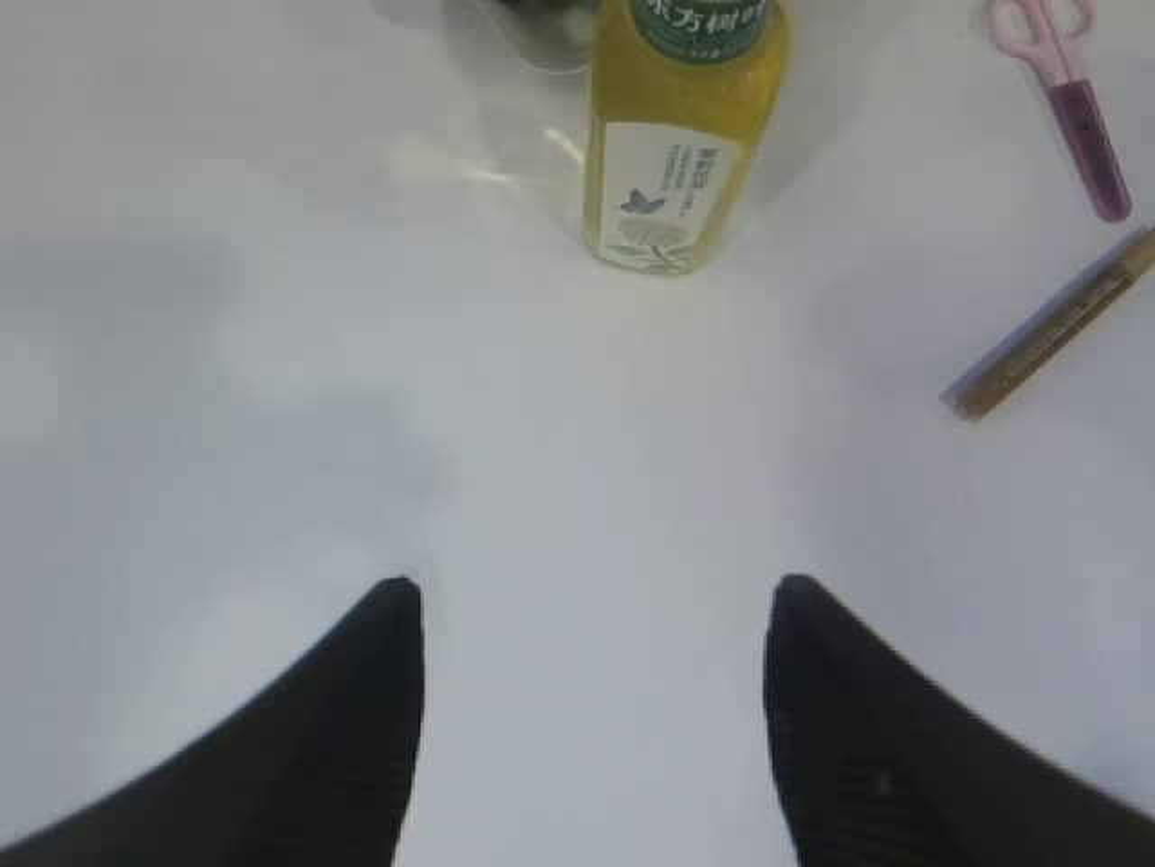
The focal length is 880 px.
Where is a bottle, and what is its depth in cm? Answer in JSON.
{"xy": [688, 71], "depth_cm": 25.0}
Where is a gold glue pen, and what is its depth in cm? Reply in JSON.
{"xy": [993, 383], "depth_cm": 37.4}
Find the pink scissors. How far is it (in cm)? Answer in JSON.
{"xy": [1053, 49], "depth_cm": 41.1}
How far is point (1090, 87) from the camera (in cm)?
40.5
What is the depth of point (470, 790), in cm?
34.6
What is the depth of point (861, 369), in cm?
38.3
